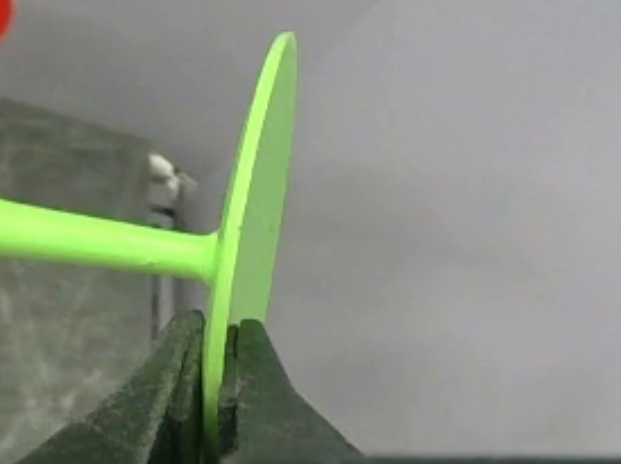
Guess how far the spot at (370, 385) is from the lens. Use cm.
About 51.3 cm
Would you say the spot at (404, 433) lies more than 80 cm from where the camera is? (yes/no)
No
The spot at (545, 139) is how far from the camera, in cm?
About 44.1 cm
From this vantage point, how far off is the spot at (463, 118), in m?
About 0.496 m
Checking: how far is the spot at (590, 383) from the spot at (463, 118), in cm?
About 17.0 cm
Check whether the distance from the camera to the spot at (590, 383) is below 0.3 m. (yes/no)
No
